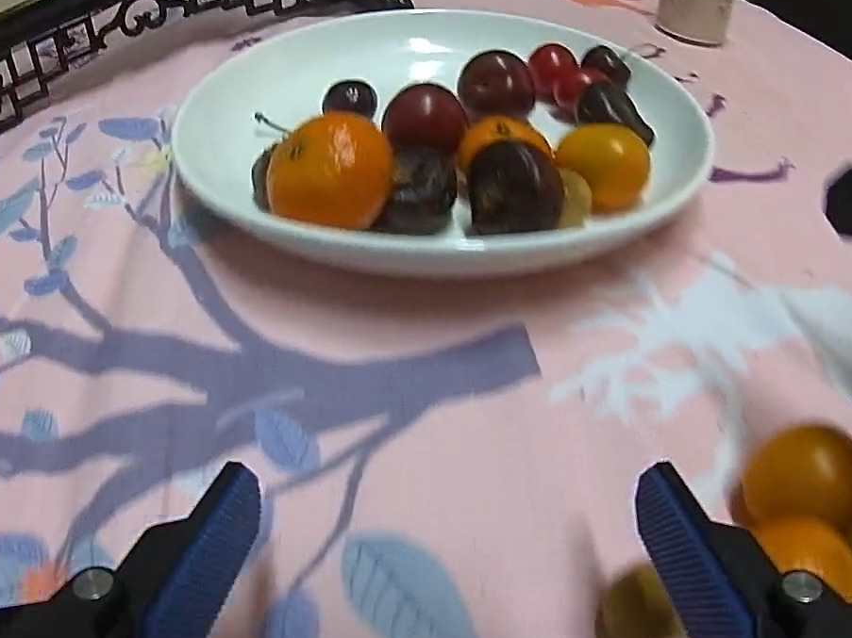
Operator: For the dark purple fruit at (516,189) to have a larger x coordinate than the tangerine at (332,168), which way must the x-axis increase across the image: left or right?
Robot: Right.
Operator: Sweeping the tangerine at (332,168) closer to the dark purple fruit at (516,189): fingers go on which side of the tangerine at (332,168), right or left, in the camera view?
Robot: Left.
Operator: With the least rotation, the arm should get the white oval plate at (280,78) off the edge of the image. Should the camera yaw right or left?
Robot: Right.
